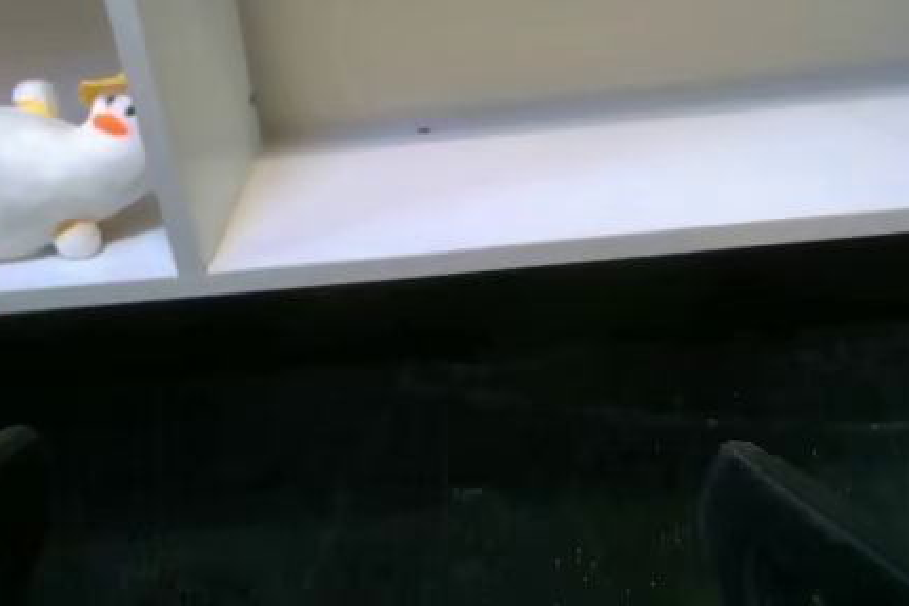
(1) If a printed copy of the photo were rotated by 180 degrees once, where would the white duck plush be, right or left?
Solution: right
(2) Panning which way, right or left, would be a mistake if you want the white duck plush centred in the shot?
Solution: right
